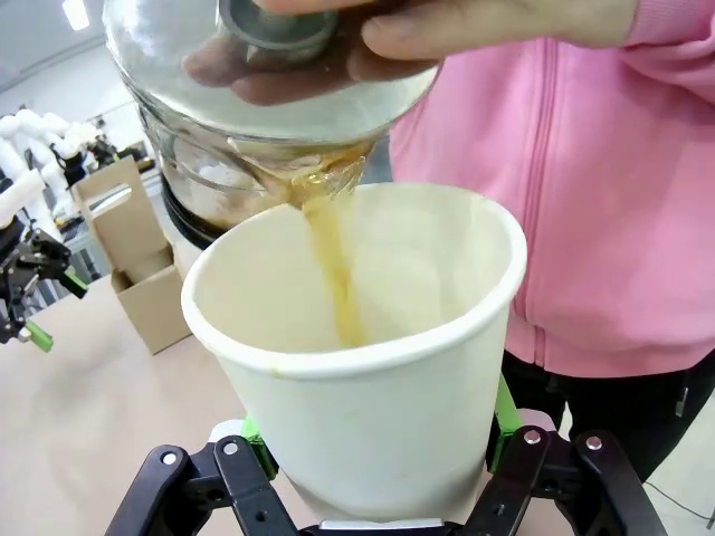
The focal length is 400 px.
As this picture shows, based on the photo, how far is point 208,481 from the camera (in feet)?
0.295

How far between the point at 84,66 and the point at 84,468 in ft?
19.996

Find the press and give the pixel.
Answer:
[268, 112]

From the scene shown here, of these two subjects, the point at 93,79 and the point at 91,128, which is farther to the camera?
the point at 93,79

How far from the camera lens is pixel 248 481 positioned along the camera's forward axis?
86 millimetres

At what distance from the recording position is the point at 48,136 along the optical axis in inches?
67.03

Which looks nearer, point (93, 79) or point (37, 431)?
point (37, 431)

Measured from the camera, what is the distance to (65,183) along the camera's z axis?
2.238 meters

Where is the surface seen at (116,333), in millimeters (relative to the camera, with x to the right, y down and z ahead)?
(-353, 82, 520)

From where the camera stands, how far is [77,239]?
1634 mm

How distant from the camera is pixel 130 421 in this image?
35.7cm

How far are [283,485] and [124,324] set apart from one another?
1.320 feet

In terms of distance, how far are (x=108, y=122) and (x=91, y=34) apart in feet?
4.429

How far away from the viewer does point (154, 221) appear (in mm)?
484

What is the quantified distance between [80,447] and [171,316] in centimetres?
19.2

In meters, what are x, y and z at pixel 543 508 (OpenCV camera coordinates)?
(0.119, 0.149, 0.213)

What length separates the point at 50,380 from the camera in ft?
1.460

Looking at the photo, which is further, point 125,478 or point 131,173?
point 131,173
